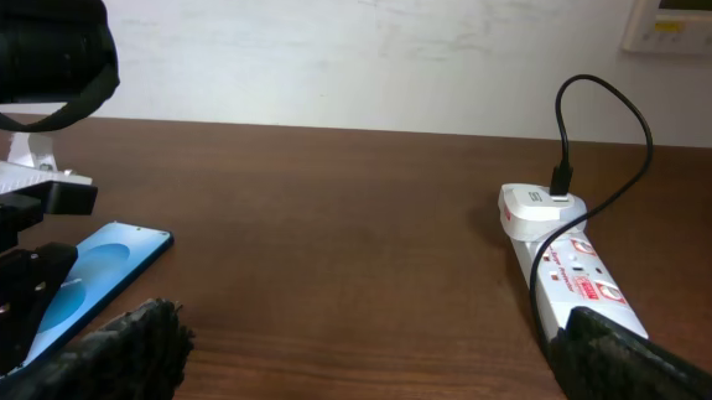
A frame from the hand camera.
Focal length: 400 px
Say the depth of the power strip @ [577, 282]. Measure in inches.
12.3
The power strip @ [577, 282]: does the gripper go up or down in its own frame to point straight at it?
down
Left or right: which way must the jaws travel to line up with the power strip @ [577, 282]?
right
